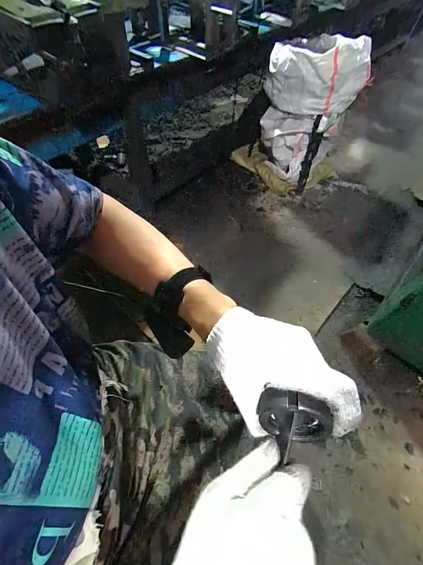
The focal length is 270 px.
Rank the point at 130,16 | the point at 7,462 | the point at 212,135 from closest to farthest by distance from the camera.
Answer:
the point at 7,462 → the point at 130,16 → the point at 212,135

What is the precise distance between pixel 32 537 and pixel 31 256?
23.2 cm

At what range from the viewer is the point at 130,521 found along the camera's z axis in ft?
1.239

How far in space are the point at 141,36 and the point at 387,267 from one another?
1.468m

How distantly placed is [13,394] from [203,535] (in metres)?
0.179

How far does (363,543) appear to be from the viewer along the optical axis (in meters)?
0.827

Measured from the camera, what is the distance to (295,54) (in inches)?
43.84

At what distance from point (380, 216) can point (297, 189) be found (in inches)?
19.72

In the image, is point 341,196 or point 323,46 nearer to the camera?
point 323,46

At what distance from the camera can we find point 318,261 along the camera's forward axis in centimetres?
139.0

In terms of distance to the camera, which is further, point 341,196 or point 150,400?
point 341,196

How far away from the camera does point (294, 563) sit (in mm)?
191

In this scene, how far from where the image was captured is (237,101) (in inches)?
82.39

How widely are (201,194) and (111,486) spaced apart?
62.81 inches

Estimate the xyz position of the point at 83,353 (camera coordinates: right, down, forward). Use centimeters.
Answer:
(-14.7, 8.2, 31.6)

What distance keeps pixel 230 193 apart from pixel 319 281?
75.5cm

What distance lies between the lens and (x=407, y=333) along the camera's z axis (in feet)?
3.388

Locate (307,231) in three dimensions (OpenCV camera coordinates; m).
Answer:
(0.523, -0.279, 1.491)

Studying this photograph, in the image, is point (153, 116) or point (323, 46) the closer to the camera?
point (323, 46)

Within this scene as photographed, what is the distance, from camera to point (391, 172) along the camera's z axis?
5.886 ft

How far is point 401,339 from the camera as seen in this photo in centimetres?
104.4

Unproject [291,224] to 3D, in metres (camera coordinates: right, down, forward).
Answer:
(0.442, -0.319, 1.515)

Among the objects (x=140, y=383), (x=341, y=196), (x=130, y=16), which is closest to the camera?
(x=140, y=383)
